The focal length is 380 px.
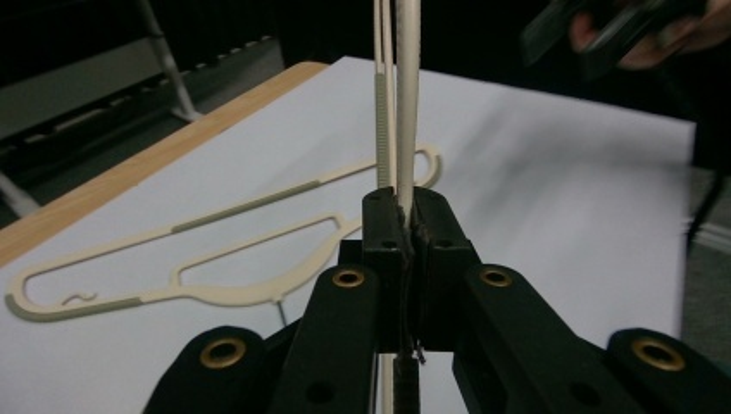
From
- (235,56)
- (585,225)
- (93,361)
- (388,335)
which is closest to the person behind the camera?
(388,335)

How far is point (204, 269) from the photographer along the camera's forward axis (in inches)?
12.63

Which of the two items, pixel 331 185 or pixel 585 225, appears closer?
pixel 585 225

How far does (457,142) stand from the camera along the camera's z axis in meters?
0.44

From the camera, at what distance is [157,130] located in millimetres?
1787

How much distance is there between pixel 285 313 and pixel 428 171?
0.690 feet

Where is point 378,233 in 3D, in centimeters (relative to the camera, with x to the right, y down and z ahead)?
(0.3, 0.6, 8.6)

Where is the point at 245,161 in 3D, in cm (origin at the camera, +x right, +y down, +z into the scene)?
(-14.0, -5.4, 43.8)

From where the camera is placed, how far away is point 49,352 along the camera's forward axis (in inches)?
10.72

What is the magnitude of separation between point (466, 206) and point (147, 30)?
171.2 centimetres

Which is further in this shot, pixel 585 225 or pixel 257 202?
pixel 257 202

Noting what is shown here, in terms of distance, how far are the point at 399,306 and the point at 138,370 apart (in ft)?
0.85

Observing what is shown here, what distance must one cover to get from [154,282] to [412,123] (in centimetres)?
30.7

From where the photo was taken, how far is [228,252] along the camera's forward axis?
33.2cm

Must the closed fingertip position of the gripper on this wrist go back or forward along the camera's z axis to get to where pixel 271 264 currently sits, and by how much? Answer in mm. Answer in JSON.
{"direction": "forward", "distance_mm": 207}

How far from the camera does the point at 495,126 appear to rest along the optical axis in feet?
1.50

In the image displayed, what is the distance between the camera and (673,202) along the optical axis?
1.136 ft

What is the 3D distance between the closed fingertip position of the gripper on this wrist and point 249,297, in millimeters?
217

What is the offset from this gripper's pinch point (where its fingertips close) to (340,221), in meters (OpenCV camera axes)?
(-0.033, 0.006, 0.238)

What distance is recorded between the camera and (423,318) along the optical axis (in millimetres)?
83

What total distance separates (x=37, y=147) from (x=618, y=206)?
2.25 meters

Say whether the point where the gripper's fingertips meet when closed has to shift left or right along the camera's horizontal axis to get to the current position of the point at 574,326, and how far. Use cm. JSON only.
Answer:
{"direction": "right", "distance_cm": 13.8}

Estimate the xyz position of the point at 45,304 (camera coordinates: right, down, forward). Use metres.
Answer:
(-0.262, 0.079, 0.304)

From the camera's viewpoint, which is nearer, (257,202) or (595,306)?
(595,306)

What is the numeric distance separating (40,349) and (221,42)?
2.44 metres

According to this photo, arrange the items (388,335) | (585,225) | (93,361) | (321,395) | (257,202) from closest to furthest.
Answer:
(321,395)
(388,335)
(93,361)
(585,225)
(257,202)

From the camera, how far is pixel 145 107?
1.97 meters
